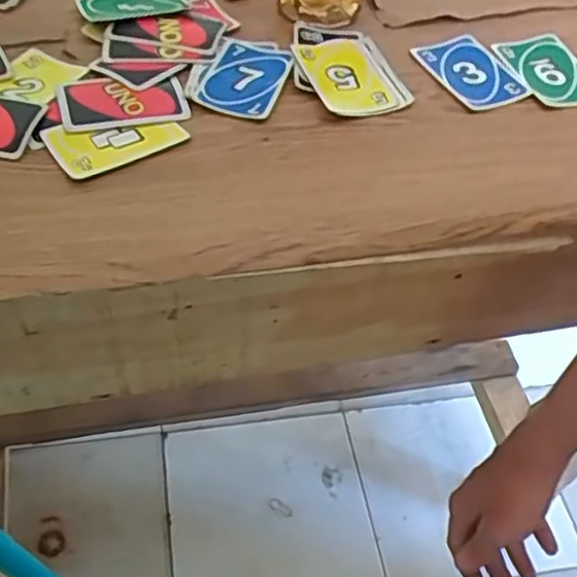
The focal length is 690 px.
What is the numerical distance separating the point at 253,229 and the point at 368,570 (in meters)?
0.705

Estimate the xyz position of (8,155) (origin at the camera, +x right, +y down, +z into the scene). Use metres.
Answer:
(-0.180, -0.086, 0.438)

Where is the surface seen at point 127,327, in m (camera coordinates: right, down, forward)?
(-0.104, 0.025, 0.438)

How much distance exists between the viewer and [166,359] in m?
0.473

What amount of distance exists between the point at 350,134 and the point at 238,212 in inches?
4.31

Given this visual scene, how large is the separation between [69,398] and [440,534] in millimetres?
689

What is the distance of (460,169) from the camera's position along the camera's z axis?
465 mm

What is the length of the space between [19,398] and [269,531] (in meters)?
0.600

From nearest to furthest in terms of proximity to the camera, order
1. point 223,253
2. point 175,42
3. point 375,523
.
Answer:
point 223,253
point 175,42
point 375,523

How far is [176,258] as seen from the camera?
39.6cm

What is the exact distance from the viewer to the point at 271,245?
16.11 inches

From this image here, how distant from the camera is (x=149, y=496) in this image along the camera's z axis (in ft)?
3.250

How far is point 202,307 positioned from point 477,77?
276mm

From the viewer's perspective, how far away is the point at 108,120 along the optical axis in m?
0.464

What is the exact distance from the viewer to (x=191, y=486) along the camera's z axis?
3.282ft

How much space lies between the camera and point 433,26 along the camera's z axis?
57.9 cm

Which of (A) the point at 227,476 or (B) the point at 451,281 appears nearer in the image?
(B) the point at 451,281

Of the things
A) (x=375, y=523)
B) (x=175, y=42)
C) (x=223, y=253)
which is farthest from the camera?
(x=375, y=523)

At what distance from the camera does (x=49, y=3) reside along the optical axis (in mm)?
566

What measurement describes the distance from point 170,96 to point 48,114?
0.085 metres

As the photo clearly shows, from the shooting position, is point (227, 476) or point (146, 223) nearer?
point (146, 223)

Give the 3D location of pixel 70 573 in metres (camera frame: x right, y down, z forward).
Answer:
(-0.304, 0.398, 0.922)

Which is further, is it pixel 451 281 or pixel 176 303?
pixel 451 281
